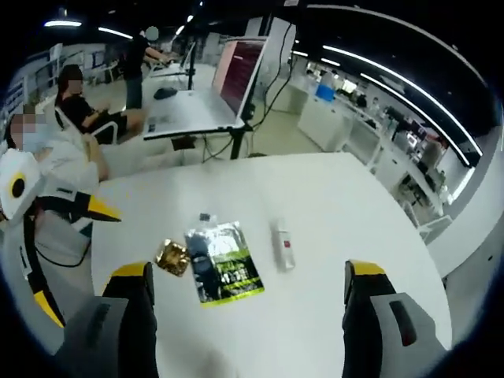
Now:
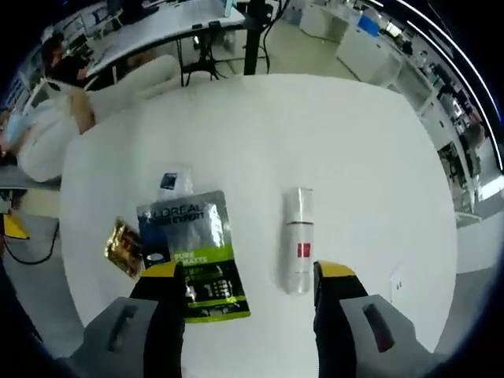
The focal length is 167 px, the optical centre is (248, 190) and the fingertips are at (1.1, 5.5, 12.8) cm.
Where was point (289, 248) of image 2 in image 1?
[279, 244]
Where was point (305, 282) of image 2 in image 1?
[291, 259]
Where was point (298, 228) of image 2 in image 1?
[282, 234]
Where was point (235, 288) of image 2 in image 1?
[253, 272]
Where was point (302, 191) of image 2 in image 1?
[281, 218]
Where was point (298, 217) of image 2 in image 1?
[281, 229]
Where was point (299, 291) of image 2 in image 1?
[287, 265]
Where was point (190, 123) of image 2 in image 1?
[210, 186]
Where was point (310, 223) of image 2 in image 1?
[288, 231]
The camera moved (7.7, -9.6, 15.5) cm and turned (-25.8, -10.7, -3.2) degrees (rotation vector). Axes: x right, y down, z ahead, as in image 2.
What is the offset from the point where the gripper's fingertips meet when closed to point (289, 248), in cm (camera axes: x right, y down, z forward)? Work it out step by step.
In image 1: (279, 244)
Lens distortion: small
Without the rotation = (279, 244) rotated by (25.8, 10.7, 3.2) degrees = (310, 170)
Shift in y = 170 − 248 = -78 px
Pixels from centre = 170 − 190 = -20 px
Depth = (focal length × move down − pixels from centre × move ahead) ÷ shift = (167 × (-9.6) − (-20) × 15.5) ÷ (-78) = (-1603.2 − (-310)) ÷ (-78) = -1293.2 ÷ (-78) = 16.6 cm
Right of the camera ≈ 4.2 cm
Down from the camera ≈ 6.1 cm
From the fingertips = (right, down, depth) − fingertips = (4.2, 6.1, 16.6) − (1.1, 5.5, 12.8) = (3.1, 0.6, 3.8) cm
Between the fingers? no
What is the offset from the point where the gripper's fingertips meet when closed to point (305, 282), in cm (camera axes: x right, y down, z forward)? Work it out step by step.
In image 1: (291, 259)
Lens distortion: significant, but it mostly cancels in the depth
Without the rotation = (291, 259) rotated by (25.8, 10.7, 3.2) degrees = (320, 185)
Shift in y = 185 − 282 = -97 px
Pixels from centre = 185 − 190 = -5 px
Depth = (focal length × move down − pixels from centre × move ahead) ÷ shift = (167 × (-9.6) − (-5) × 15.5) ÷ (-97) = (-1603.2 − (-77.5)) ÷ (-97) = -1525.7 ÷ (-97) = 15.7 cm
Right of the camera ≈ 6.3 cm
Down from the camera ≈ 10.2 cm
From the fingertips = (right, down, depth) − fingertips = (6.3, 10.2, 15.7) − (1.1, 5.5, 12.8) = (5.2, 4.7, 2.9) cm
Between the fingers? no
